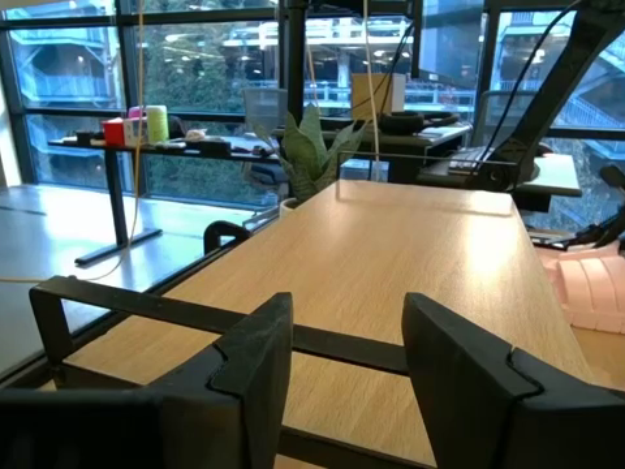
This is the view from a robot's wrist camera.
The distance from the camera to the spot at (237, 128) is 341.0 cm.
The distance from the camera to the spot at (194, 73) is 339.8 cm.
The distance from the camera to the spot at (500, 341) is 7.7 cm.
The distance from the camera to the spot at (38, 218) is 339.6 cm.
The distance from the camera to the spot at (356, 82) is 119.3 cm.
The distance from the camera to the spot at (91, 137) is 240.6 cm.
